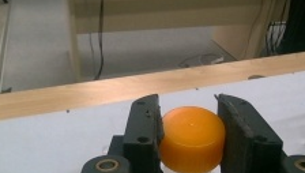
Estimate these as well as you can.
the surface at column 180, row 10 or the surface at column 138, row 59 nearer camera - The surface at column 180, row 10.
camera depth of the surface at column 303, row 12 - 139 cm.
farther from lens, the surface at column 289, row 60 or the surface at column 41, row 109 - The surface at column 289, row 60.
